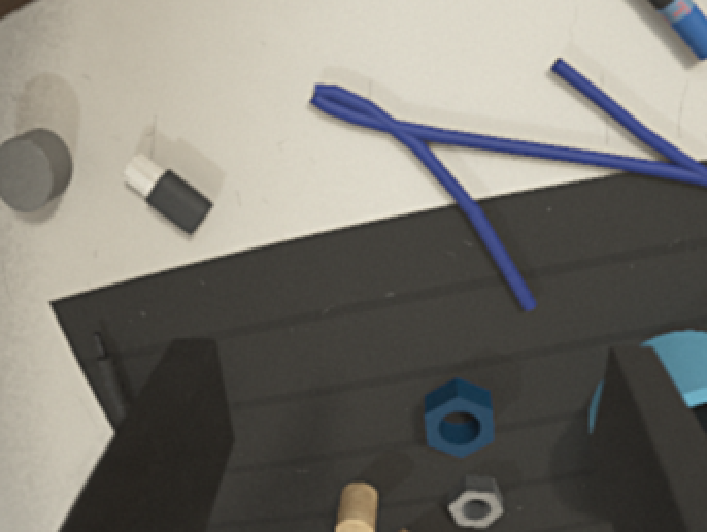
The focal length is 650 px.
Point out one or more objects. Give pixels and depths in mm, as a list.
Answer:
- nut (466, 431): 308 mm
- battery (672, 3): 214 mm
- plug (167, 194): 271 mm
- cylinder (31, 170): 265 mm

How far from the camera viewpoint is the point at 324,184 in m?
0.276

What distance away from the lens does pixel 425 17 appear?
0.243m

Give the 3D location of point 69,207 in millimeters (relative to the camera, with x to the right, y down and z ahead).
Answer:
(-137, -30, 293)

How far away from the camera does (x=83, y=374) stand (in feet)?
1.085

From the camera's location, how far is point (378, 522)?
34.9cm

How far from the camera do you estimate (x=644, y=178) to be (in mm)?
256

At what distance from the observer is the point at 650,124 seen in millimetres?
247

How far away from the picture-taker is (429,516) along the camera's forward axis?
0.344 metres

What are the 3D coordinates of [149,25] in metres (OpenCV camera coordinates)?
(-0.088, -0.102, 0.256)

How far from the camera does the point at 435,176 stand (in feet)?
0.860
